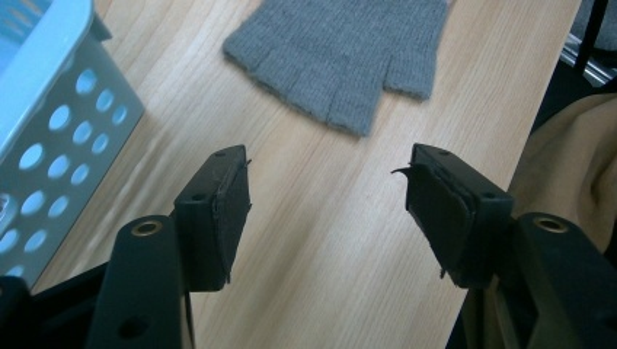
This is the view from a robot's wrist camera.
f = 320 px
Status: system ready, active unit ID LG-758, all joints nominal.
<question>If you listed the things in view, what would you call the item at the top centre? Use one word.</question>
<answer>Glove</answer>
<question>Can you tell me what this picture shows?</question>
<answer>A grey fingerless knit glove and part of a blue plastic basket are on a light wooden table, with my two dark gripper fingers in the foreground.</answer>
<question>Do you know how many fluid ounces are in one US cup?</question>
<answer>8 fluid ounces</answer>
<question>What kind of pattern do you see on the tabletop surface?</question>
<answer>Light wood grain</answer>
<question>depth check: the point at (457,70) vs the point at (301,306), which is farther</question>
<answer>point at (457,70)</answer>
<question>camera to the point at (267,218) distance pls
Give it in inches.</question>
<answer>6</answer>
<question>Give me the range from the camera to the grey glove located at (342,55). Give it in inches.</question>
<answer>7</answer>
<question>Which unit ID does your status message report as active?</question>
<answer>LG-758</answer>
